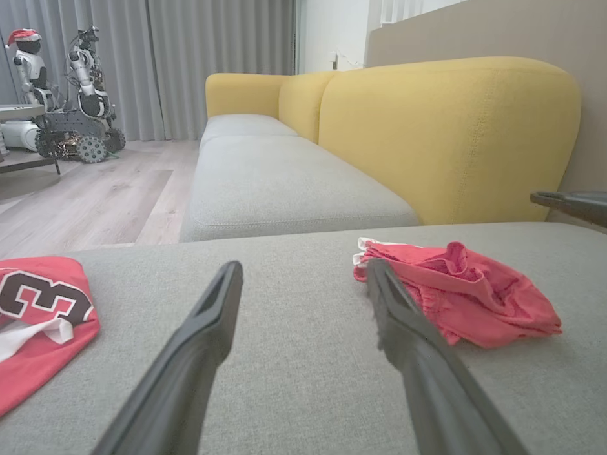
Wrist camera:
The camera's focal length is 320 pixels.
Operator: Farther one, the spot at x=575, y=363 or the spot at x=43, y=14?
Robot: The spot at x=43, y=14 is more distant.
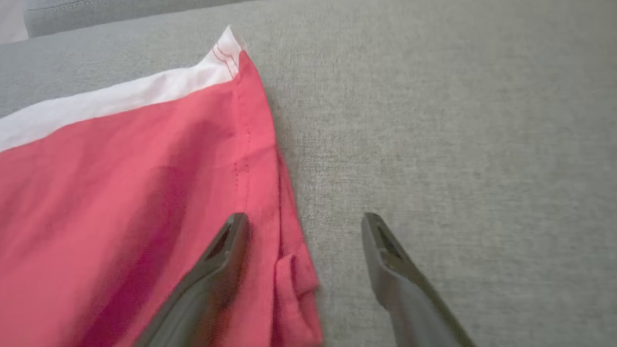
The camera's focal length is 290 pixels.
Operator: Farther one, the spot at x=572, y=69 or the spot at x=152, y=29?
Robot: The spot at x=152, y=29 is more distant.
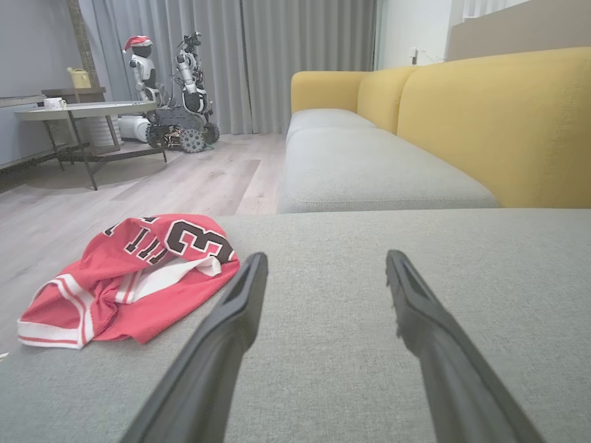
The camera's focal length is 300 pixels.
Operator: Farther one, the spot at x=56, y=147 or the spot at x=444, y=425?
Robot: The spot at x=56, y=147 is more distant.
